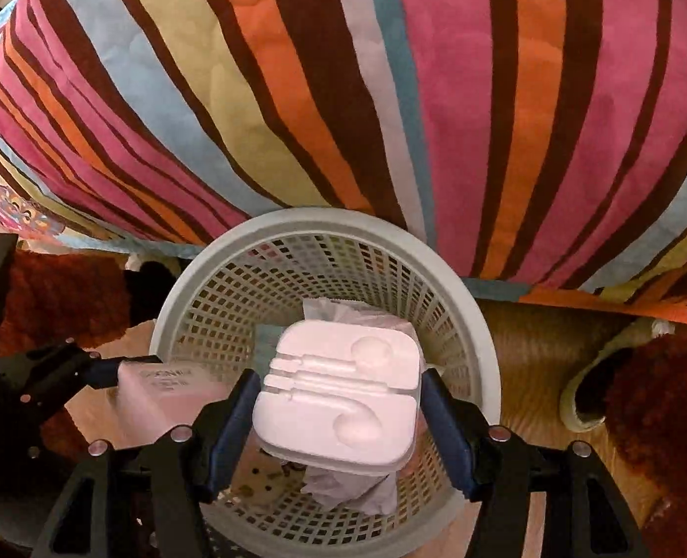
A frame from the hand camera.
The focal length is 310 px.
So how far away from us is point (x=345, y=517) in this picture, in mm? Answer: It's about 166 mm away.
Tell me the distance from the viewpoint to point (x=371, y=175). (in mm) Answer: That's 138 mm.
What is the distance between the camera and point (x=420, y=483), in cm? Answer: I'd say 16.2 cm.
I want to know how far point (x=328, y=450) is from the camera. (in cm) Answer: About 8.7 cm.
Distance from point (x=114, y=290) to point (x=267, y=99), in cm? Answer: That's roughly 32.6 cm.
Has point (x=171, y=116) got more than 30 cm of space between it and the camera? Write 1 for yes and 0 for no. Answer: 0
